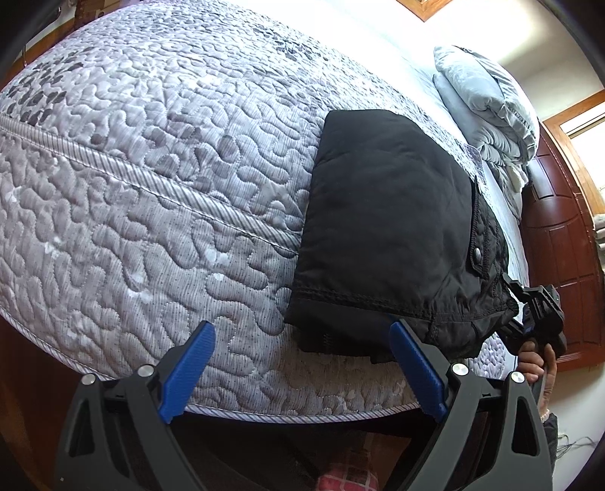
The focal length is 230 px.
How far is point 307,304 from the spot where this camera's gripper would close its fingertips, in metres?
0.016

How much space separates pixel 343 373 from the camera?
0.185 meters

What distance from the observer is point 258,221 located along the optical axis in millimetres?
185

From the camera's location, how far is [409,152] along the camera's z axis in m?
0.177

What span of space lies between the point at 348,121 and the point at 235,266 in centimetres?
18.4

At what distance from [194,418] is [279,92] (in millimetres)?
350

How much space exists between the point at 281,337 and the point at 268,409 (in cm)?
6.1

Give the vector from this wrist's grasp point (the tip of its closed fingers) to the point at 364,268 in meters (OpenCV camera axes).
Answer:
(0.040, -0.027, 0.014)

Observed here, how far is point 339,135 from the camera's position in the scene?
0.206 meters

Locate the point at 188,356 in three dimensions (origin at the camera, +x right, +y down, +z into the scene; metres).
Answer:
(-0.047, 0.041, 0.082)

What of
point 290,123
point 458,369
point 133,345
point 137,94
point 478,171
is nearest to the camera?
point 458,369

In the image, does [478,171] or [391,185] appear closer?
[391,185]

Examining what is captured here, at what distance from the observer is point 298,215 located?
20.5cm

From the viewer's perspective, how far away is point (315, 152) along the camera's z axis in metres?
0.235

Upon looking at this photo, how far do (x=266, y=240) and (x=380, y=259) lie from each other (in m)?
0.091

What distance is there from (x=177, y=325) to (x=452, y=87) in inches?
55.39

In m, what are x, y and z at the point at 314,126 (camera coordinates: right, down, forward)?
(0.015, -0.160, 0.252)

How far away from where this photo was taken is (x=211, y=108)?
0.182 meters

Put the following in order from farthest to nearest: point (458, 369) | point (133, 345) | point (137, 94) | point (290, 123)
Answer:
point (290, 123)
point (137, 94)
point (133, 345)
point (458, 369)

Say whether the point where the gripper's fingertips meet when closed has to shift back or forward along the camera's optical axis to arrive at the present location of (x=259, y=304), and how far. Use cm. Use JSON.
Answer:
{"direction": "forward", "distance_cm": 3.6}

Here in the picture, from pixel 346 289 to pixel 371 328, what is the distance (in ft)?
0.098

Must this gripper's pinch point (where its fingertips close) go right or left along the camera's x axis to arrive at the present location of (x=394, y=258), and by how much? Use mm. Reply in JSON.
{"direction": "right", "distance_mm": 60}

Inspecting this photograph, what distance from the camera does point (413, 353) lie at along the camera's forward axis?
87mm

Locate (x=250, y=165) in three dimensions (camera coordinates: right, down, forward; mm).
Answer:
(-45, -80, 189)

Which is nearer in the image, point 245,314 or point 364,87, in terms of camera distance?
point 245,314

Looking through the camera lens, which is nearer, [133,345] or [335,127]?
[133,345]

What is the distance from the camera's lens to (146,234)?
0.137 m
